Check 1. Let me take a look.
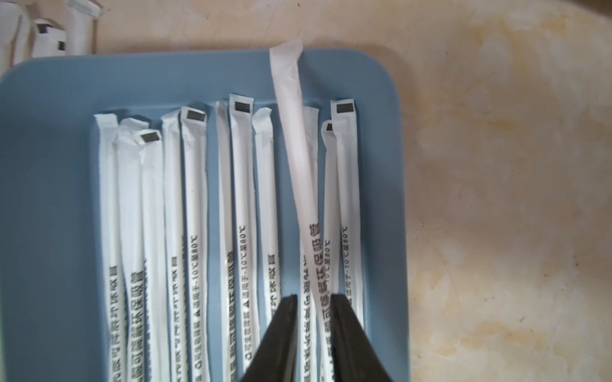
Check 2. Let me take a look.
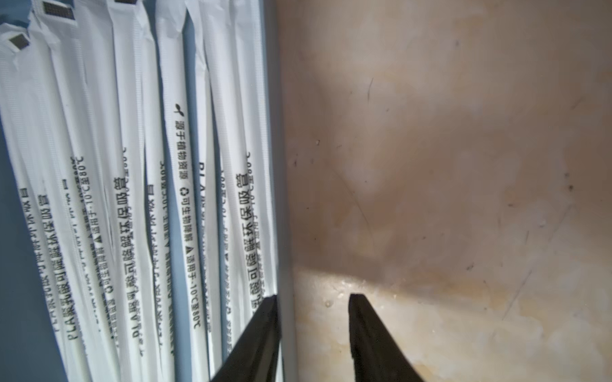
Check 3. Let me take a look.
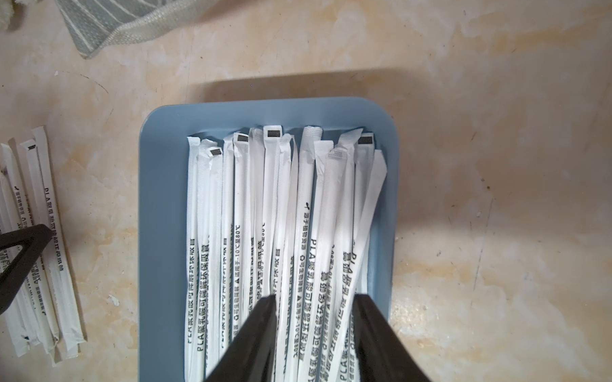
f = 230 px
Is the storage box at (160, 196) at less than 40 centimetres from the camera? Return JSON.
{"estimate": true}
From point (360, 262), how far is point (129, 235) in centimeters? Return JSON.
{"estimate_cm": 23.8}
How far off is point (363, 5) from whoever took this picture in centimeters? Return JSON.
{"estimate_cm": 16.6}
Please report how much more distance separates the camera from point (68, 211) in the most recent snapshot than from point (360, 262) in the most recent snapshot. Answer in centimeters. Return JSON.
{"estimate_cm": 10.5}
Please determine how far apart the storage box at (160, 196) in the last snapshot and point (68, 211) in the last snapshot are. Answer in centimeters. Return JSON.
{"estimate_cm": 16.6}
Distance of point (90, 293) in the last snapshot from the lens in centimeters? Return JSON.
{"estimate_cm": 26.3}
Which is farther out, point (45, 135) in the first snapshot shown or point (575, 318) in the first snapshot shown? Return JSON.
{"estimate": "point (575, 318) in the first snapshot shown"}
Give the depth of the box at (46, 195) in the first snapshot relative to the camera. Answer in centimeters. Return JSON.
{"estimate_cm": 12.3}
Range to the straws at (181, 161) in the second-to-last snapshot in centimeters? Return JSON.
{"estimate_cm": 11.7}
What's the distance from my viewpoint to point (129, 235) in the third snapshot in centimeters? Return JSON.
{"estimate_cm": 24.3}
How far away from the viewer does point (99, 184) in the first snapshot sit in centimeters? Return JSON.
{"estimate_cm": 14.2}
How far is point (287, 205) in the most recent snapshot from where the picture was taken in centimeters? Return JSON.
{"estimate_cm": 17.8}
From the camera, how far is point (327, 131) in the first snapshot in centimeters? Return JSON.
{"estimate_cm": 14.4}
